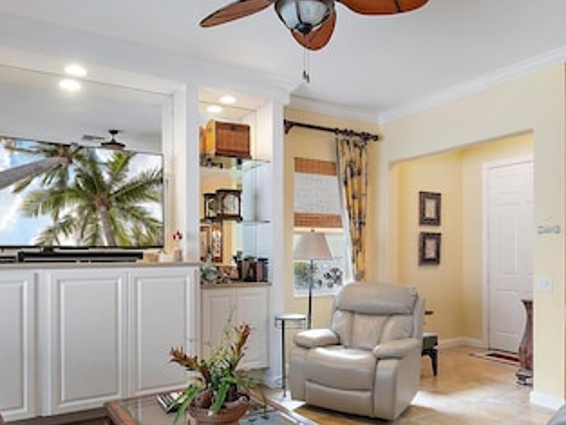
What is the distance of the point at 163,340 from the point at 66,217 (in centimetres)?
122

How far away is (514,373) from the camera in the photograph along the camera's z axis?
483cm

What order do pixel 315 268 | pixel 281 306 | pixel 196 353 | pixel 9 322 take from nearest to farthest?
pixel 9 322
pixel 196 353
pixel 281 306
pixel 315 268

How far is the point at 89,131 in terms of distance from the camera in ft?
13.0

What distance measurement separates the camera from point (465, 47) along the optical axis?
3889 mm

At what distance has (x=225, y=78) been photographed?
425 centimetres

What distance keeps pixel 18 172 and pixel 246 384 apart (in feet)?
8.33

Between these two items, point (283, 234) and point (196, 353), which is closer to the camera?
point (196, 353)

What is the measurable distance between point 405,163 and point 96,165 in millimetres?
3609

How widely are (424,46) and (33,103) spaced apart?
3029 millimetres

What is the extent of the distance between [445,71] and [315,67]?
114cm

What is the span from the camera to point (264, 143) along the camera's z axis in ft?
15.1

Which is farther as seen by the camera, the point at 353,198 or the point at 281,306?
the point at 353,198

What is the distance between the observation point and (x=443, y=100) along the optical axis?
16.3 ft

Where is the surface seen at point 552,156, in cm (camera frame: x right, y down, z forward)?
(217, -43, 400)

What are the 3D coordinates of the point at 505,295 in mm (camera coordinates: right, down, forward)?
(2752, 1050, 5992)

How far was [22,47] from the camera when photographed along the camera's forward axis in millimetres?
3444

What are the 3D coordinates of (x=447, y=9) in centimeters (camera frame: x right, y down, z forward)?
(106, -129, 329)

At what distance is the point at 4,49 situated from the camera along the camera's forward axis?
135 inches

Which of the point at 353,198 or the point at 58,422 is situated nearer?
the point at 58,422

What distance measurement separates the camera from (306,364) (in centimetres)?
364

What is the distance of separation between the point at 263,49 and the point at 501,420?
3.32m

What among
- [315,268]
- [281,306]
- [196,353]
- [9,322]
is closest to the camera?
[9,322]
